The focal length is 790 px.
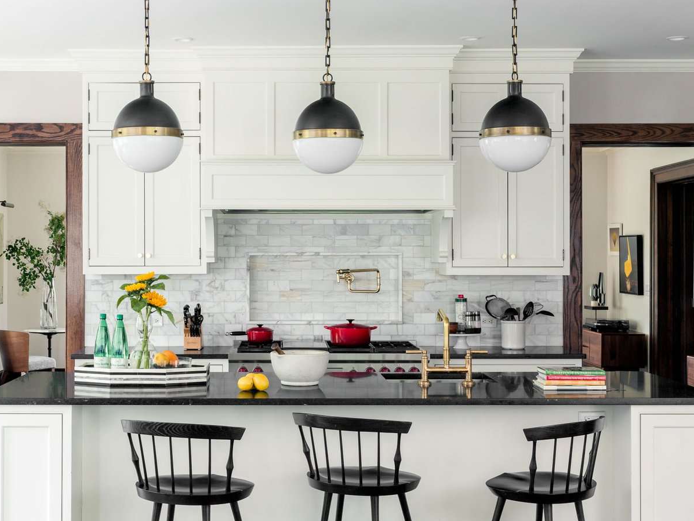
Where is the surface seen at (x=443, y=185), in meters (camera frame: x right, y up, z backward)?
(0.59, 0.45, -4.81)

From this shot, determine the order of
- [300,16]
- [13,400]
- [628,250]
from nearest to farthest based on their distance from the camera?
1. [13,400]
2. [300,16]
3. [628,250]

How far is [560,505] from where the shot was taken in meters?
3.29

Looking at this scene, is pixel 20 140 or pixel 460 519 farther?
pixel 20 140

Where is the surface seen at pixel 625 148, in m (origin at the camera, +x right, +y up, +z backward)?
(2.75, 1.11, -7.89)

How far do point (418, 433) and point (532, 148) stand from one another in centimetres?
125

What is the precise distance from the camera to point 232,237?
537cm

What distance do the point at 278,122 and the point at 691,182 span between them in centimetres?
398

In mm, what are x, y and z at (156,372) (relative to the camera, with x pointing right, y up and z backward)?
(-780, -456, -3206)

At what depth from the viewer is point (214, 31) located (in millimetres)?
4456

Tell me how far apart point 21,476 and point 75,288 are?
221 cm

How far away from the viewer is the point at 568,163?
5.04 m

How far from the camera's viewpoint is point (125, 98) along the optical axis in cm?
490

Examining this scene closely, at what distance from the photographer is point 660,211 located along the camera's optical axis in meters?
7.05

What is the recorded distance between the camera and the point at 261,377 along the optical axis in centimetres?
320

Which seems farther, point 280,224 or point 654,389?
point 280,224

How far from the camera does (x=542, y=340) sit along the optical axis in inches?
210

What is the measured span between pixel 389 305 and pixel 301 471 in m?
2.27

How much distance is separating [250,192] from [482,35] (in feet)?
5.37

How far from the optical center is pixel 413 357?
4.88 metres

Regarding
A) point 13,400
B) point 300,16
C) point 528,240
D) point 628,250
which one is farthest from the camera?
point 628,250

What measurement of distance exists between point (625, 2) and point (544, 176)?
4.21ft

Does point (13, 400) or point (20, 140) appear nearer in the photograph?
point (13, 400)
